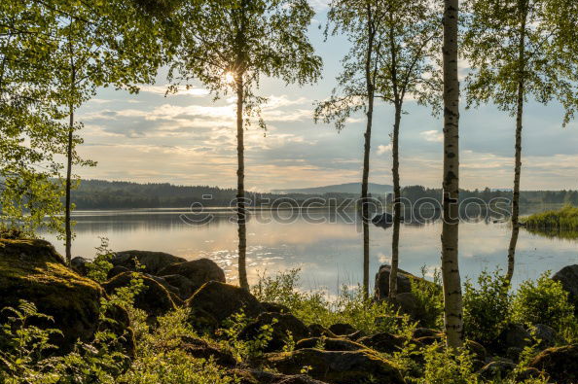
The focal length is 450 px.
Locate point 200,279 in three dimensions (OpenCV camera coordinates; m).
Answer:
(-2.87, 2.98, 15.56)

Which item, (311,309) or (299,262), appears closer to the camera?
(311,309)

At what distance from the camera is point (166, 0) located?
8.37m

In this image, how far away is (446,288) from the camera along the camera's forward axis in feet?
26.5

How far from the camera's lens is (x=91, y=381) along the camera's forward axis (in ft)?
16.4

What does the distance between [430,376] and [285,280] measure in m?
10.3

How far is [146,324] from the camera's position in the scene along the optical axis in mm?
8227

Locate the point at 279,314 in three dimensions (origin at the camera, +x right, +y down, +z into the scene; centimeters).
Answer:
(-15, 256, 935)

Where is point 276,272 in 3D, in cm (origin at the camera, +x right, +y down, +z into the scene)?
(-58, 466, 2588)

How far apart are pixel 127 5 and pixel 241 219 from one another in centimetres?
828

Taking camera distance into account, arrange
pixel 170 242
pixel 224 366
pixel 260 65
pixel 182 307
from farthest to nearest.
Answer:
1. pixel 170 242
2. pixel 260 65
3. pixel 182 307
4. pixel 224 366

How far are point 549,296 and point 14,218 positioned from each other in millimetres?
18285

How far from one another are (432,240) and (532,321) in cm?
3885

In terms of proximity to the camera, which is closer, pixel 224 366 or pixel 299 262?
pixel 224 366

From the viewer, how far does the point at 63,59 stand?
50.6 ft

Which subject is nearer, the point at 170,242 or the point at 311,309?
the point at 311,309

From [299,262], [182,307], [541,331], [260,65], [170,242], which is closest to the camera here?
[182,307]

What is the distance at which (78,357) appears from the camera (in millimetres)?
4247

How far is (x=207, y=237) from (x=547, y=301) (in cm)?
4434

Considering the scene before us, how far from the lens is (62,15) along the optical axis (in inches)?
433

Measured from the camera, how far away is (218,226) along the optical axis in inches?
3118

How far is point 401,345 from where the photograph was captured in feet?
29.5

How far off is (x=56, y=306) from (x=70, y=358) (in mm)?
1769
